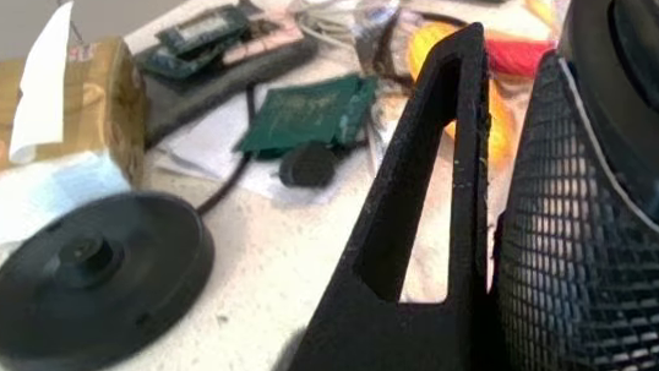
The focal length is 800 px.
Work out how far the spot at pixel x=12, y=250 is from the camera's viewpoint. ~0.595 m
How far back from the lens is the spot at pixel x=183, y=246? ~0.523 m
depth from camera for the spot at pixel x=238, y=124 ~0.627 m
Please identify which of the spot at pixel x=287, y=71 and the spot at pixel x=28, y=179 is nearest the camera. the spot at pixel x=28, y=179
Would the spot at pixel x=284, y=56 be more than 0.9 m from the camera in this shot? True or false? false
How far from the camera would you say the spot at pixel x=374, y=99 is? ~0.570 m
